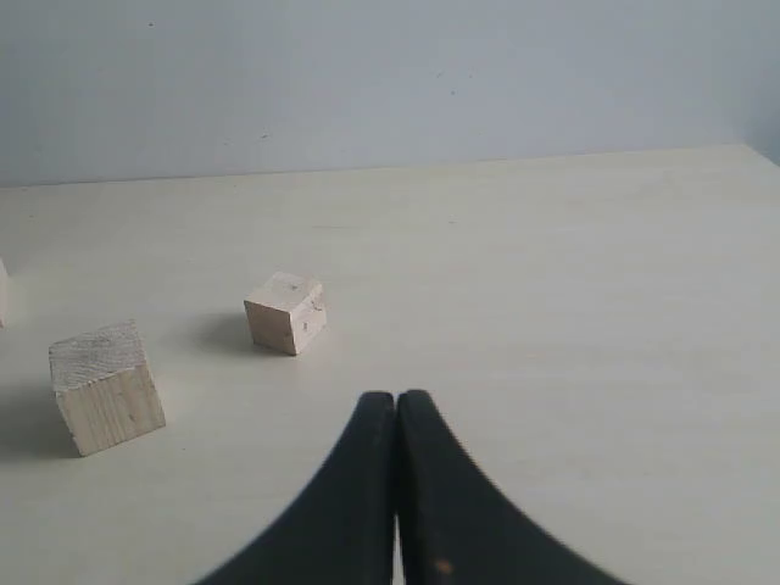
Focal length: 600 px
Operator: If I tell you to grab whichever is farther right in the image, which do you take, the medium wood cube at column 105, row 385 or the small wood cube at column 287, row 312?
Robot: The small wood cube.
Operator: As a shutter curtain closes across the frame starting from the left, which is hidden last, the medium wood cube at column 105, row 385 or the small wood cube at column 287, row 312?
Robot: The small wood cube.
